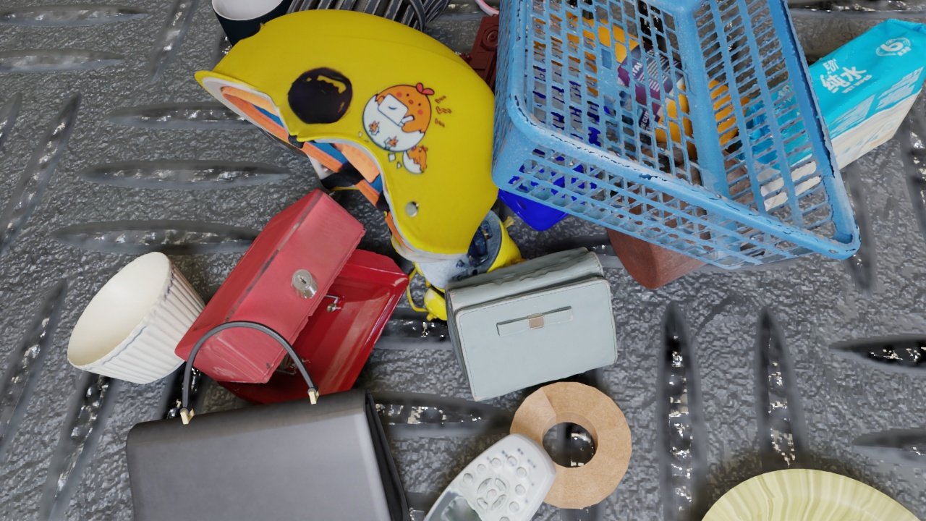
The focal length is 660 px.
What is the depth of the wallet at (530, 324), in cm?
53.9
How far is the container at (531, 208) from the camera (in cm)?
61.2
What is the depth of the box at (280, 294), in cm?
54.9
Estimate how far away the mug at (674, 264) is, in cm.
58.4
